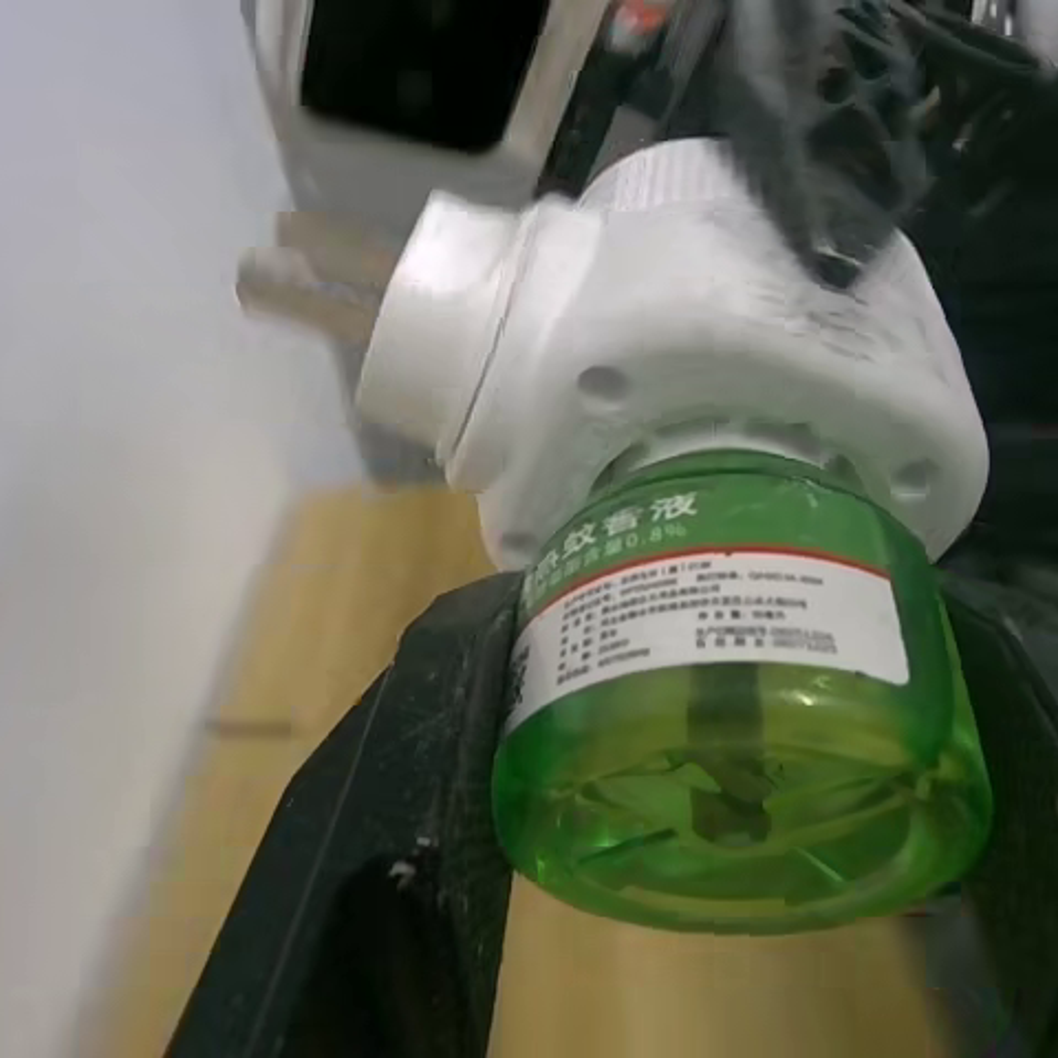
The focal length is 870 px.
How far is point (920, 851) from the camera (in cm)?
7.3
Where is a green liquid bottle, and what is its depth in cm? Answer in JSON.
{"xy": [739, 750], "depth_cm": 6.2}
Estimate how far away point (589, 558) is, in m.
0.075
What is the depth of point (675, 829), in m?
0.072
